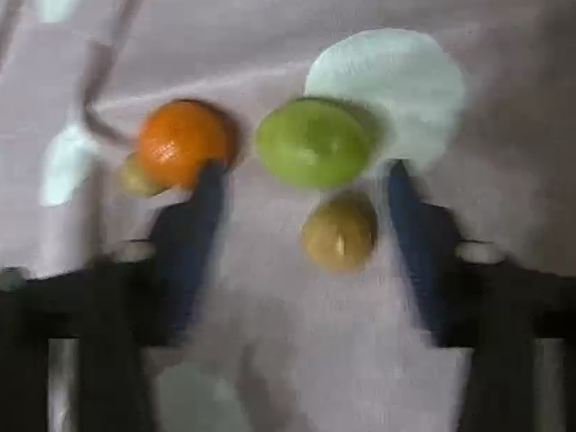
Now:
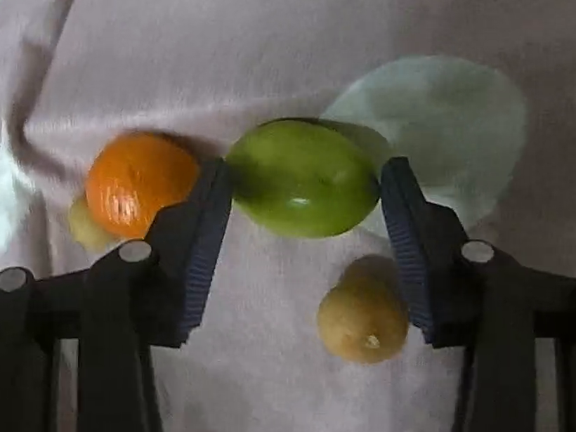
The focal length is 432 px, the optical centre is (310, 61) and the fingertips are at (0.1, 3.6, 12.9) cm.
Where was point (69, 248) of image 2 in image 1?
[119, 198]
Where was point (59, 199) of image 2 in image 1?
[113, 159]
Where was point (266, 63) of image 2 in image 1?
[278, 54]
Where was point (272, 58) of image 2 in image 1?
[282, 50]
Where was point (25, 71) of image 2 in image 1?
[93, 63]
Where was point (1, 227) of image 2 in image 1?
[63, 186]
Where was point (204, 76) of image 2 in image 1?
[232, 63]
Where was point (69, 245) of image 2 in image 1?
[119, 196]
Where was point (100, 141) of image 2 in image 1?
[150, 111]
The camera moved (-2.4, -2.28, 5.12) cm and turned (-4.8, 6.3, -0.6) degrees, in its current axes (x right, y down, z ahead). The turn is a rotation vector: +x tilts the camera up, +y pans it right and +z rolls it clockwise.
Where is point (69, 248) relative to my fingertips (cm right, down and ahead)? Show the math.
Match in image 1: (119, 198)
Lens distortion: too large to triangulate
Depth by eye ~ 15.6 cm
Right of the camera ~ -10.6 cm
Down from the camera ~ 8.2 cm
From the fingertips = (right, down, depth) - fingertips = (-10.6, 8.2, 15.6) - (0.1, 3.6, 12.9) = (-10.7, 4.6, 2.7) cm
Between the fingers? no
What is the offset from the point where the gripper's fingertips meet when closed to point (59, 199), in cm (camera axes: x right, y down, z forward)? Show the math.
Match in image 1: (113, 159)
Lens distortion: too large to triangulate
Depth by eye ~ 15.7 cm
Right of the camera ~ -10.8 cm
Down from the camera ~ 5.9 cm
From the fingertips = (right, down, depth) - fingertips = (-10.8, 5.9, 15.7) - (0.1, 3.6, 12.9) = (-10.9, 2.3, 2.8) cm
Between the fingers? no
